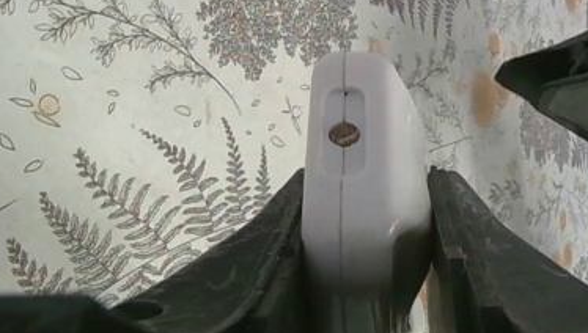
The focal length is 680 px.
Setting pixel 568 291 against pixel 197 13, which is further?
pixel 197 13

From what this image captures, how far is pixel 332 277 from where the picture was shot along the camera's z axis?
10.5 cm

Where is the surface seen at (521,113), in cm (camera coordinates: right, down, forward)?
(20.1, -4.6, 57.6)

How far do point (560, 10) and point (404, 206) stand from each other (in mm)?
654

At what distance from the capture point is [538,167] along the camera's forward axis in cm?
60.9

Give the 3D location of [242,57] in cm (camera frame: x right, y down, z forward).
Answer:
(-2.3, -5.1, 31.5)

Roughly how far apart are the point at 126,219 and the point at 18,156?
0.158ft

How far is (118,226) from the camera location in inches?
10.46

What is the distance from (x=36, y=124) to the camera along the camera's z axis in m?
0.241

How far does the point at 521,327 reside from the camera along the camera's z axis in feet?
0.197

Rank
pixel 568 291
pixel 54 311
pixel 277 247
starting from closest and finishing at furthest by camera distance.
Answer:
pixel 54 311 < pixel 568 291 < pixel 277 247

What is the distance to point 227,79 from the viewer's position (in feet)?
1.011

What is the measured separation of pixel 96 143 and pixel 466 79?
0.316 meters

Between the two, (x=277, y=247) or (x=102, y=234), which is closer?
(x=277, y=247)

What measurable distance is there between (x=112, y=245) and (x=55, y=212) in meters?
0.026

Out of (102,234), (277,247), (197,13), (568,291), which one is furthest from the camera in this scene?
(197,13)

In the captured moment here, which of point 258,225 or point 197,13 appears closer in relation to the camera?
point 258,225

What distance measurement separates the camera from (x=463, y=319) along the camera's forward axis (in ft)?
0.289

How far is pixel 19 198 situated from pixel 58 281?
32 mm

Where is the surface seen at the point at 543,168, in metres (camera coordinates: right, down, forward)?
(0.237, 0.003, 0.619)

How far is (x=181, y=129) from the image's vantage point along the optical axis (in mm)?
289

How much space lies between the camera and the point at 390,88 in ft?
0.383

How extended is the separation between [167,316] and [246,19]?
0.842 feet
